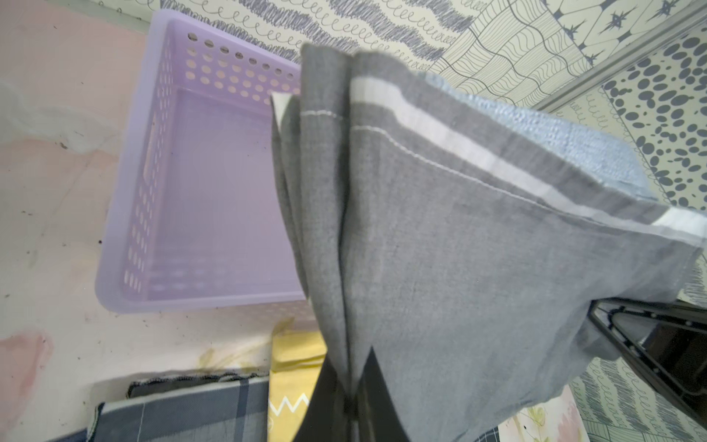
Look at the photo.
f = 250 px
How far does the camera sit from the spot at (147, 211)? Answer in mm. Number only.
208
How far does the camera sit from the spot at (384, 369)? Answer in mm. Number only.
111
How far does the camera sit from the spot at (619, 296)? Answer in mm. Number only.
217
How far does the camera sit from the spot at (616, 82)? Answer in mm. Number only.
521
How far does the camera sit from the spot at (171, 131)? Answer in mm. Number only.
268
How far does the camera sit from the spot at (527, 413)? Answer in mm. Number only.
422
